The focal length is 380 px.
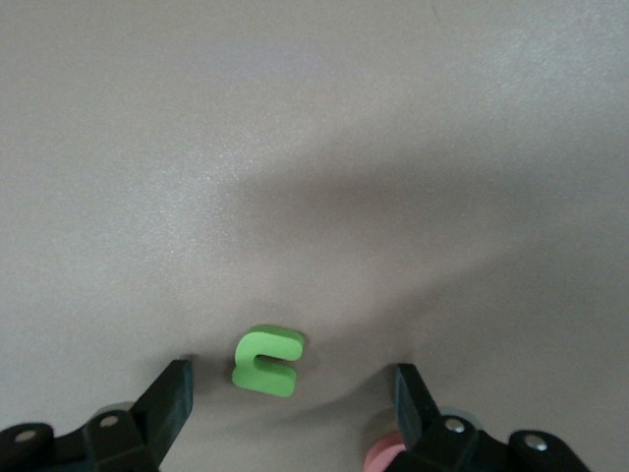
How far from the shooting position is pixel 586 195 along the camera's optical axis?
13.8cm

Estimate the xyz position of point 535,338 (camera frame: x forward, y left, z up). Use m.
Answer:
(0.144, -0.083, -0.038)

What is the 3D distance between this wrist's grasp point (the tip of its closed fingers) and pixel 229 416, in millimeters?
29

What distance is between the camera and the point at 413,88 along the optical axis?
0.449 ft

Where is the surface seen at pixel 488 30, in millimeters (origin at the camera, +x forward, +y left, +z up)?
(134, -61, 74)

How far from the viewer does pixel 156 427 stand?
0.392 feet

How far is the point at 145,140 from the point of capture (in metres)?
0.14

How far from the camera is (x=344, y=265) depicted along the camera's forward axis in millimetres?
144

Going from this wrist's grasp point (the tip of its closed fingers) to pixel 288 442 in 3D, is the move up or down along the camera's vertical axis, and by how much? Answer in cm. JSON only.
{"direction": "down", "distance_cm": 1.9}

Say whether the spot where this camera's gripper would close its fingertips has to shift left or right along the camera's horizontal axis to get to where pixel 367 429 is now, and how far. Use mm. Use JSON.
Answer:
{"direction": "right", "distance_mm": 30}

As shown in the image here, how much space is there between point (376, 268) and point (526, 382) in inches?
2.88

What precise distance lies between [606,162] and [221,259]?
0.479 ft

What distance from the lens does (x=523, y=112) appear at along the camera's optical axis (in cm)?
13.6

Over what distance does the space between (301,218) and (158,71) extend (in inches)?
2.97

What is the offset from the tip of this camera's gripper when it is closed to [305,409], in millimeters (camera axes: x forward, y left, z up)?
(-14, -5, -5)

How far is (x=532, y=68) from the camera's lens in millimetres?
135

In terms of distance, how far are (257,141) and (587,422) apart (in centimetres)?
16.6

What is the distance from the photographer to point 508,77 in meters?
0.14

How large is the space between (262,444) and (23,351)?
0.340 ft

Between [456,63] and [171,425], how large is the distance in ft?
0.54

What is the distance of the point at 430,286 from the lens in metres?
0.14

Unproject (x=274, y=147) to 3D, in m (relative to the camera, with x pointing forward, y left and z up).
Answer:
(0.141, 0.016, 0.034)
